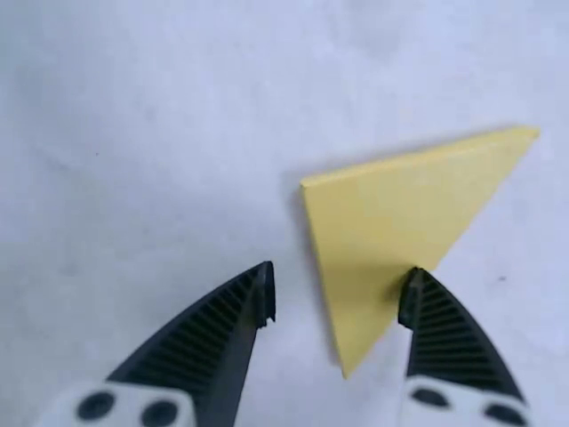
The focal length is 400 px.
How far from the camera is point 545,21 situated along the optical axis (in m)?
0.119

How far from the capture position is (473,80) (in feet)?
0.410

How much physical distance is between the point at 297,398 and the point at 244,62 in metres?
0.125

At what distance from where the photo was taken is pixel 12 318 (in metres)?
0.152

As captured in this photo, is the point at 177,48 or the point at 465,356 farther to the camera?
the point at 177,48

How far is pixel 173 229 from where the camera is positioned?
5.54 inches

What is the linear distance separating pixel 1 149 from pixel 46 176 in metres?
0.017

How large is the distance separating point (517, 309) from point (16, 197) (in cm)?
18.3

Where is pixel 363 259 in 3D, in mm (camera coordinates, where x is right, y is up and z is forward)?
(23, -15, 134)

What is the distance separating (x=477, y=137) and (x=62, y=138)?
13.6 cm

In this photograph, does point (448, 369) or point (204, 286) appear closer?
point (448, 369)

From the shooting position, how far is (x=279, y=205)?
0.138 m

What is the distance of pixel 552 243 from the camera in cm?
14.0

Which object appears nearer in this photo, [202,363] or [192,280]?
[202,363]

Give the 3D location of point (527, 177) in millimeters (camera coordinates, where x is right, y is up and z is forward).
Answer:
(78, 12, 134)

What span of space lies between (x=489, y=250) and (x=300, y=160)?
0.074m

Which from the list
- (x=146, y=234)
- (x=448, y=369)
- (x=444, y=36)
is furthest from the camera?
(x=146, y=234)

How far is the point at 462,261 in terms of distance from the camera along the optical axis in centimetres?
14.2

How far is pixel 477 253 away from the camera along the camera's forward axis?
14.2cm

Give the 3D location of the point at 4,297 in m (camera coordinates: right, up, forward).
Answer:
(-0.108, -0.031, 0.150)

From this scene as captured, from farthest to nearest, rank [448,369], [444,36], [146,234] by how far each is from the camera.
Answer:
[146,234] > [444,36] > [448,369]

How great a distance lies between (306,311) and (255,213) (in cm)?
4.2

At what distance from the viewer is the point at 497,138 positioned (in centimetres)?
12.8
